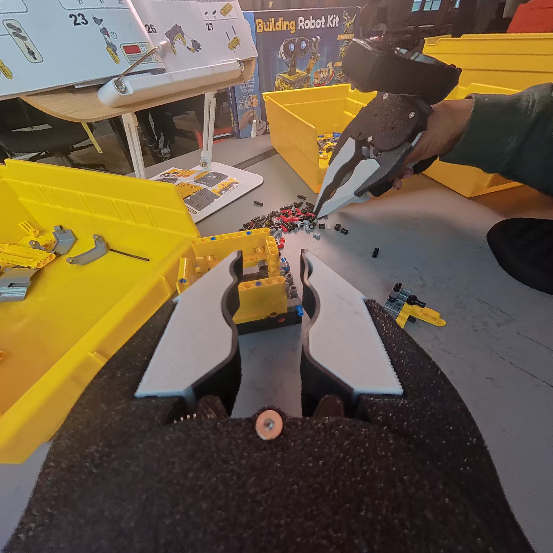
Given the yellow brick assembly near 259,295 and the white stand near 250,182, return the one farther from the camera.
My answer is the white stand.

distance the small grey-yellow sub-assembly near 413,308 and the yellow brick assembly near 259,295
Give it in inches. No need to be exact.
Approximately 6 inches.

Say the depth of the spot at 403,27. Give it in inches. No need to be exact.
It's roughly 101 inches from the lens.

Compared with the yellow bin near 88,299, is the spot at 285,13 farther from the camera? Reply YES or NO.
YES.

How far off is the spot at 134,247 from whoever took this picture (inches)? No need to be exact.
It's roughly 12 inches from the lens.

I need the actual distance from the yellow bin near 88,299 to the white stand near 250,182, not the on-screen one. Give it in inches. No need to be exact.
roughly 12 inches

quick q: the small grey-yellow sub-assembly near 413,308 farther from cam than the spot at 77,231? Reply YES or NO.
NO.

Work out how far the spot at 106,48 is from the spot at 251,279. Give it in inches. No need to be exact.
About 10 inches, straight-line.

